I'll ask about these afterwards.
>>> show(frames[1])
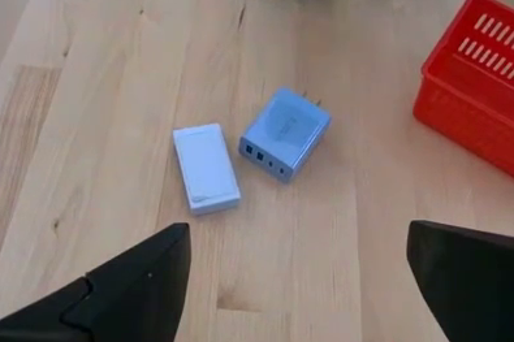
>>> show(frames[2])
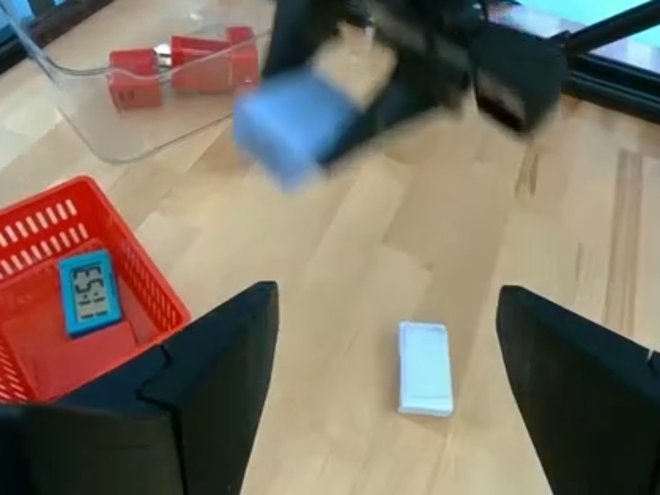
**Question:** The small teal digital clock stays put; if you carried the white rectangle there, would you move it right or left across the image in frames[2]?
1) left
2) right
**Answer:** 1

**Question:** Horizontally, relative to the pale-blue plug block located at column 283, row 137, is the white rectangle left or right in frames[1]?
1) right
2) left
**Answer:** 2

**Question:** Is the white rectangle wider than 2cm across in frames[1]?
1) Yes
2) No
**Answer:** 1

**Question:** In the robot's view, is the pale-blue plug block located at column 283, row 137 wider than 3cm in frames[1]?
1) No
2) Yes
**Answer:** 2

